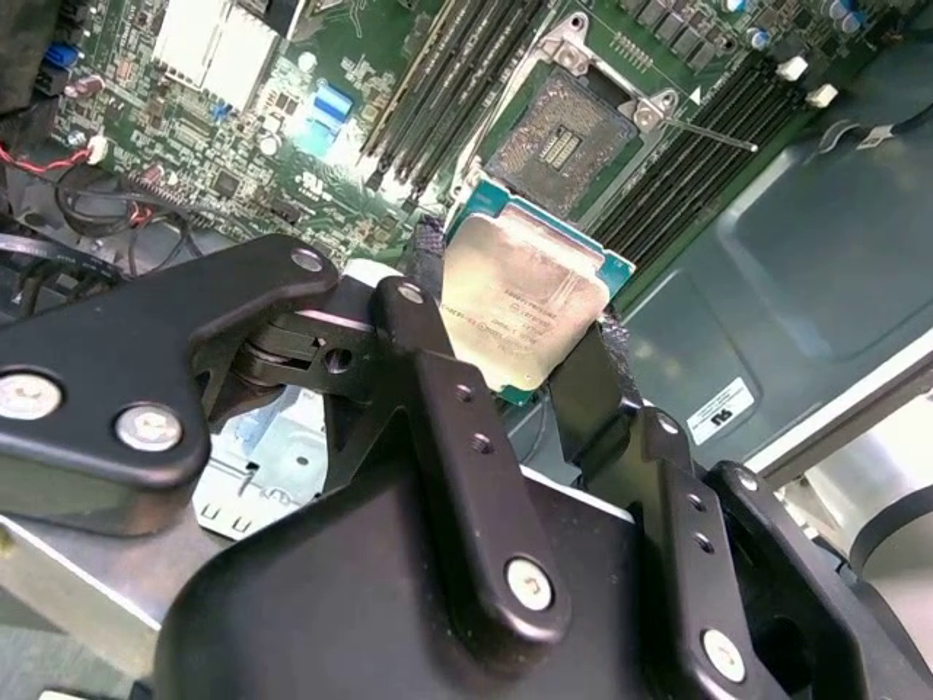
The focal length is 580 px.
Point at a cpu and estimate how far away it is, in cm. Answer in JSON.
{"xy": [532, 277], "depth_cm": 14.3}
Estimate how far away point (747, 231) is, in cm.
28.3
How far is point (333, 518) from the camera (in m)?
0.065
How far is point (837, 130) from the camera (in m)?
0.256
